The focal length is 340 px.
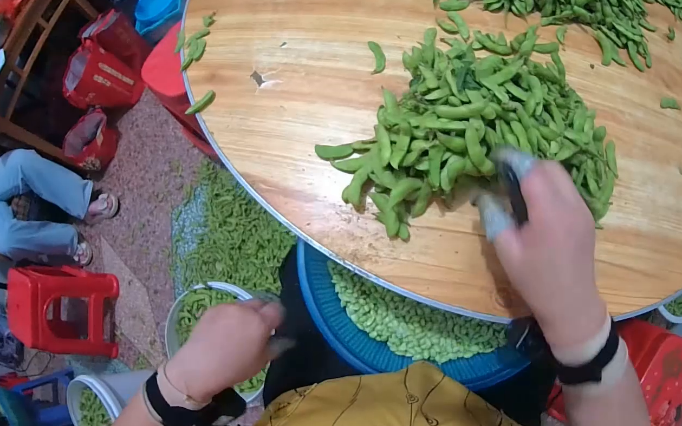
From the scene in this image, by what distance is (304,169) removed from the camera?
345 millimetres

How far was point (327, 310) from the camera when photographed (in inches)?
18.72

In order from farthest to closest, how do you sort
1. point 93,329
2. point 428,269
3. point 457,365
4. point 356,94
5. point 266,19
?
point 93,329 → point 457,365 → point 266,19 → point 356,94 → point 428,269

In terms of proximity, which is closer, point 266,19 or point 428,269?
point 428,269

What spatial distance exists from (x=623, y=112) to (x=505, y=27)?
0.627 ft

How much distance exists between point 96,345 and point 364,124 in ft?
5.119

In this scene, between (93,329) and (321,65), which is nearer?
(321,65)

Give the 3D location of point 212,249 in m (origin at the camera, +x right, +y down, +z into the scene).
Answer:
(-0.485, 0.138, 1.190)

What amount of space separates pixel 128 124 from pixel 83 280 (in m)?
0.812

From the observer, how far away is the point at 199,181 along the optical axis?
126.1cm

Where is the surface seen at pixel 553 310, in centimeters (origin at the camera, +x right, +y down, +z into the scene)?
(14.3, 7.0, 18.8)

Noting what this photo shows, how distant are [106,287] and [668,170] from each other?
176.5 cm

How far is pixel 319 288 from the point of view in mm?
480

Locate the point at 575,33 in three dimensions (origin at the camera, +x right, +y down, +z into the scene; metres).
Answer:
(0.318, -0.247, 0.325)

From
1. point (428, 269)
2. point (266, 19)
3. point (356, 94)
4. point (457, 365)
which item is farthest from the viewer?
point (457, 365)

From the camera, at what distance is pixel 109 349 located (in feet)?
3.816

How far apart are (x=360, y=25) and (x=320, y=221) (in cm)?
25.0

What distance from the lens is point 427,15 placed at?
0.362 metres

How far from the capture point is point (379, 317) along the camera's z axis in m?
0.507

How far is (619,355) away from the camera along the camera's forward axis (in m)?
0.178

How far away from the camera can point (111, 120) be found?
1427 mm

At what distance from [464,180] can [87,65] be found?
63.66 inches
